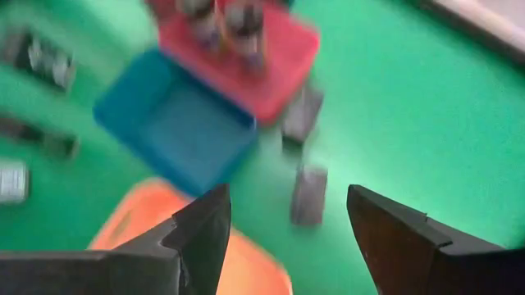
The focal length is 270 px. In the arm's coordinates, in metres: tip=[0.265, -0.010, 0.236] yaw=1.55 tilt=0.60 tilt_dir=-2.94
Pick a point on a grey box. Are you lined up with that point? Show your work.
Grey box: at (307, 208)
Going straight down, the gripper lands at: (299, 203)
Offset right in the image ≈ 0.007 m
Offset up in the image ≈ -0.004 m
Image right, in the arm's axes = (cos(yaw), sin(yaw)) = (cos(1.55), sin(1.55)) = (0.021, 1.000)
Image up, in the arm's axes = (-sin(yaw), cos(yaw)) = (-1.000, 0.021)
Move = offset right · image right + offset up · image up = 0.007 · (0.021, 1.000) + (-0.004) · (-1.000, 0.021) = (0.004, 0.007) m
Goal = tip + move = (0.265, -0.010) + (0.004, 0.007) = (0.269, -0.003) m
Distance to move = √(0.004² + 0.007²) = 0.008 m
Lined up (within 0.02 m)? 0.008 < 0.02, so yes
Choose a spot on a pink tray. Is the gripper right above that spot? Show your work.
Pink tray: at (261, 93)
Going straight down, the gripper lands at: (299, 203)
Offset right in the image ≈ -0.046 m
Offset up in the image ≈ 0.137 m
Image right, in the arm's axes = (cos(yaw), sin(yaw)) = (cos(1.55), sin(1.55)) = (0.021, 1.000)
Image up, in the arm's axes = (-sin(yaw), cos(yaw)) = (-1.000, 0.021)
Move = offset right · image right + offset up · image up = -0.046 · (0.021, 1.000) + 0.137 · (-1.000, 0.021) = (-0.138, -0.043) m
Goal = tip + move = (0.265, -0.010) + (-0.138, -0.043) = (0.127, -0.053) m
Distance to move = √((-0.138)² + (-0.043)²) = 0.145 m
Lined up (within 0.02 m)? 0.145 ≥ 0.02, so no
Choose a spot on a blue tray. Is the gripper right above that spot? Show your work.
Blue tray: at (189, 131)
Going straight down, the gripper lands at: (299, 203)
Offset right in the image ≈ -0.156 m
Offset up in the image ≈ 0.103 m
Image right, in the arm's axes = (cos(yaw), sin(yaw)) = (cos(1.55), sin(1.55)) = (0.021, 1.000)
Image up, in the arm's axes = (-sin(yaw), cos(yaw)) = (-1.000, 0.021)
Move = offset right · image right + offset up · image up = -0.156 · (0.021, 1.000) + 0.103 · (-1.000, 0.021) = (-0.106, -0.154) m
Goal = tip + move = (0.265, -0.010) + (-0.106, -0.154) = (0.159, -0.164) m
Distance to move = √((-0.106)² + (-0.154)²) = 0.187 m
Lined up (within 0.02 m)? 0.187 ≥ 0.02, so no
